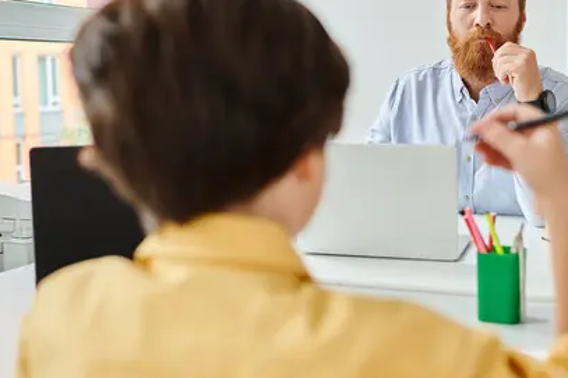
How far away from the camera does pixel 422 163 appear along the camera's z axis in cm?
168

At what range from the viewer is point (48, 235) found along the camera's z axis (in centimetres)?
149

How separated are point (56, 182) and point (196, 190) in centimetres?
83

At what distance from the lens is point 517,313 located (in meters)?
1.35

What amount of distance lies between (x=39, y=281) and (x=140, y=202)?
0.86 m

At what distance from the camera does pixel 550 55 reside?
10.1 ft

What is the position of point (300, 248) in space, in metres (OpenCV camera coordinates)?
(0.04, 0.13, 1.86)

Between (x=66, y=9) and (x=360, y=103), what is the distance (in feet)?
3.86

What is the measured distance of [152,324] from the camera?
659 mm

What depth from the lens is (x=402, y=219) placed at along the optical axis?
5.74 ft

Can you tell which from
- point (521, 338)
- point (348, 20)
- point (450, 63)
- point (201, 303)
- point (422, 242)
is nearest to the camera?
point (201, 303)

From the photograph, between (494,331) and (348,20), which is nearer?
(494,331)

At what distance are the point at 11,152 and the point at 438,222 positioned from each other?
5.68 feet

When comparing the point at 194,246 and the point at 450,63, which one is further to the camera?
the point at 450,63

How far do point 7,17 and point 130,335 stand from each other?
7.93 feet

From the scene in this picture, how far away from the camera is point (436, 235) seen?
1744mm

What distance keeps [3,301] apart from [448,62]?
1.75 metres

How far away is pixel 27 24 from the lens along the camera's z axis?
295 centimetres

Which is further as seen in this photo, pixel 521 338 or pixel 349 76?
pixel 521 338

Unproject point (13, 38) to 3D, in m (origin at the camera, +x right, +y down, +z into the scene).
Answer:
(-0.90, -0.50, 2.88)

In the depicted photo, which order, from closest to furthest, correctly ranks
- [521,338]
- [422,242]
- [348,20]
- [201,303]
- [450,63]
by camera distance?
1. [201,303]
2. [521,338]
3. [422,242]
4. [450,63]
5. [348,20]

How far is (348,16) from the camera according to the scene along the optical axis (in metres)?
3.39

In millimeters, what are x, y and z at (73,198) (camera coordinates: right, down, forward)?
(-357, 16, 1470)
